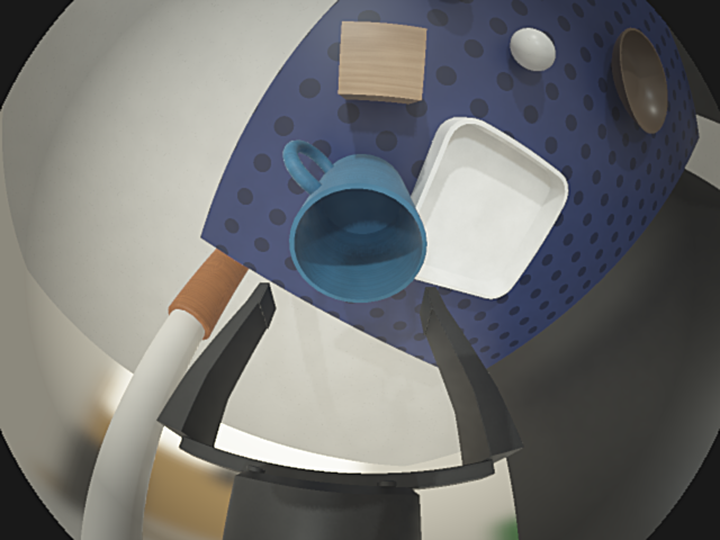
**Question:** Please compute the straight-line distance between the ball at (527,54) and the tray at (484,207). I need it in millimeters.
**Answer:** about 163 mm

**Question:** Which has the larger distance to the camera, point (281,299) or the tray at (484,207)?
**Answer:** point (281,299)

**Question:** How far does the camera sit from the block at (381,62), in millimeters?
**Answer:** about 118 mm

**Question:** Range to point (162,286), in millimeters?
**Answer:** about 1217 mm

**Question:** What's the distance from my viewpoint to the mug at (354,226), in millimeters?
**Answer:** about 247 mm

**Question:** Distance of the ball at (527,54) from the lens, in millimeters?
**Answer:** about 111 mm

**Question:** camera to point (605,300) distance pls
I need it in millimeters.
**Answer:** about 336 mm

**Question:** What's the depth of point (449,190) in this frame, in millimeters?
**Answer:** about 221 mm

